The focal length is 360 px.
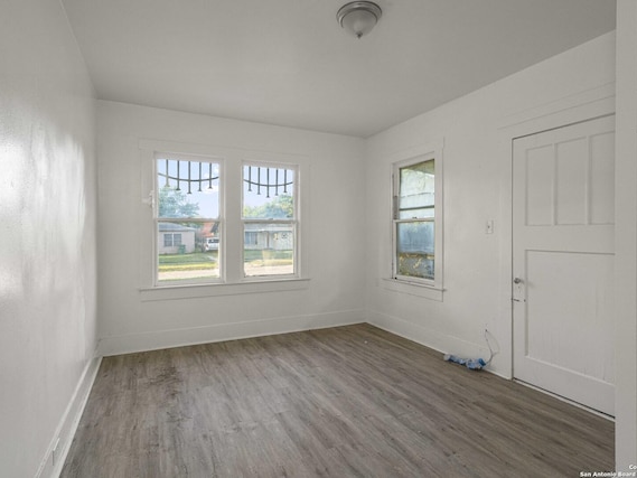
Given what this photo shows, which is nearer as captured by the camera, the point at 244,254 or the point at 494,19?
the point at 494,19

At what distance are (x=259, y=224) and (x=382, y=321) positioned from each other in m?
2.15

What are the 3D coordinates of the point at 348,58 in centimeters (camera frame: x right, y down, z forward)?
(25, -149, 297)

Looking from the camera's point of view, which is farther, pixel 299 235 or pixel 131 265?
pixel 299 235

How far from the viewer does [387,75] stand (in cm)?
328

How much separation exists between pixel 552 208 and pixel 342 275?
9.38 feet

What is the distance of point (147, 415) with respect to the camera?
262cm

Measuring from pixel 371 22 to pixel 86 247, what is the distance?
9.47ft

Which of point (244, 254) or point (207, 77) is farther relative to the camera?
point (244, 254)

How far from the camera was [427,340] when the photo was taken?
13.8ft

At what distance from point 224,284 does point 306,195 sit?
5.28 feet

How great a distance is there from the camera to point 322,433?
2.39 m

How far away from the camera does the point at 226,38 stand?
2659 millimetres

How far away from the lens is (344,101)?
390 centimetres

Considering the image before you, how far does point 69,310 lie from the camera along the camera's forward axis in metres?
2.43

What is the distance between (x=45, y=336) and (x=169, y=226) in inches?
98.9

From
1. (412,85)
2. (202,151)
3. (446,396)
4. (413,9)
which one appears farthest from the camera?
(202,151)

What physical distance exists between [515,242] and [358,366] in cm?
187

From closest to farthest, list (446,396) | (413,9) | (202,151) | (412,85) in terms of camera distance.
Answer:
1. (413,9)
2. (446,396)
3. (412,85)
4. (202,151)

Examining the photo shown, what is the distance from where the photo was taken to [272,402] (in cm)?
284

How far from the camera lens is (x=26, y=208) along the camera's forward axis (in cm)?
157

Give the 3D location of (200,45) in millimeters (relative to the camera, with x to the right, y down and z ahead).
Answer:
(-895, -1474, 2743)

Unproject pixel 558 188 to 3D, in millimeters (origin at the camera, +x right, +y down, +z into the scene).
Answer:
(1935, -407, 2915)
